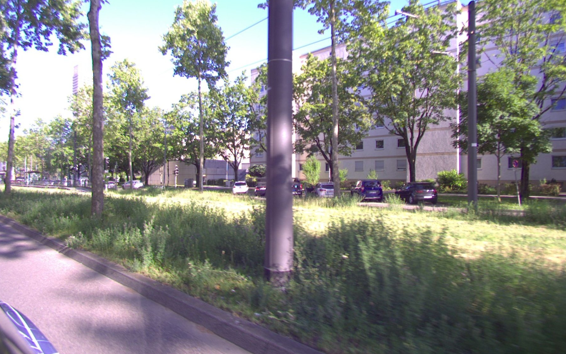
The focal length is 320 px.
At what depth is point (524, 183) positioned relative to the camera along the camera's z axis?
28.9 meters

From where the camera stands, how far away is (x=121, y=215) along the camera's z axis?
9.20 meters

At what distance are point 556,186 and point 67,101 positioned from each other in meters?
53.5

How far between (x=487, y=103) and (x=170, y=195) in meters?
22.0

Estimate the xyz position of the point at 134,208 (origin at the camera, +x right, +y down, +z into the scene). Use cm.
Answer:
(-454, 94, 956)

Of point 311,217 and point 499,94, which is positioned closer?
point 311,217

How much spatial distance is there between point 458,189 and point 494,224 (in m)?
24.6

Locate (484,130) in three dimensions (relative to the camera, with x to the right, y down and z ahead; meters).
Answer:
(11.59, -2.62, 18.36)

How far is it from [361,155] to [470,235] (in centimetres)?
3662

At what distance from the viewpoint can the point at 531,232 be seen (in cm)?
812

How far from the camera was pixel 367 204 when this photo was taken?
1588 centimetres

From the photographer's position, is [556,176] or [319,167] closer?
[556,176]

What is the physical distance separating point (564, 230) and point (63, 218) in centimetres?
1321

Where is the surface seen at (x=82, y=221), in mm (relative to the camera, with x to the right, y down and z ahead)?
(-5231, 1136, 8157)

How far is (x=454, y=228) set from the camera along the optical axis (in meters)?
8.85

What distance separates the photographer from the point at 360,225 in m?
9.44

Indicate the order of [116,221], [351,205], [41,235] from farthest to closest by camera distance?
[351,205], [116,221], [41,235]

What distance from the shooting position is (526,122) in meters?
17.4

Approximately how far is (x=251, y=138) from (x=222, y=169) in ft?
83.5

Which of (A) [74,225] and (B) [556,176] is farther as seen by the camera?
(B) [556,176]

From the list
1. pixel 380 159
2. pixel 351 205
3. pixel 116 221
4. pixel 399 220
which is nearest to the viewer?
pixel 399 220

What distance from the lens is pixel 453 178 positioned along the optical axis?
31.0m

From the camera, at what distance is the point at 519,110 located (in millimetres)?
18197
